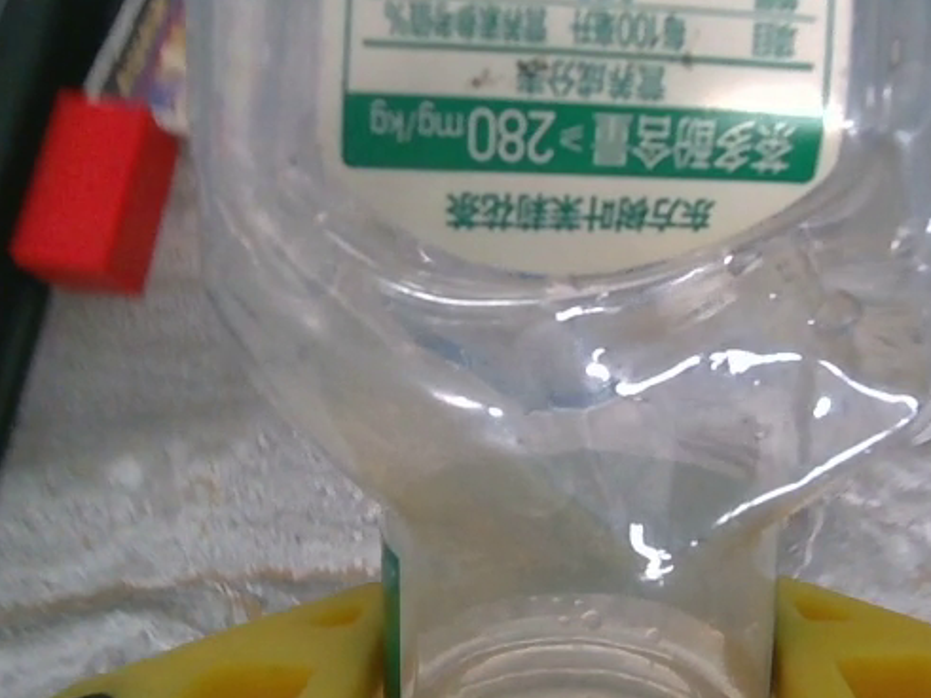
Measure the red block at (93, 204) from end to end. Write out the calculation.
Actual size ≈ 6.6 cm
Edge pixels: (70, 288), (124, 100)
Size in the image = √((124 − 70)² + (288 − 100)²) = 196 px
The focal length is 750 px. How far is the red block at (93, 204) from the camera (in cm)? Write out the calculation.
Distance from the camera = focal length × actual size / size in the image = 750 × 6.6 / 196 = 25.3 cm
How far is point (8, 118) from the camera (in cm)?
23.2
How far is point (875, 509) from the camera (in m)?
0.271
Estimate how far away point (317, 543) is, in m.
0.247
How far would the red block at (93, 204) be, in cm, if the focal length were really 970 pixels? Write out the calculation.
Distance from the camera = focal length × actual size / size in the image = 970 × 6.6 / 196 = 32.7 cm
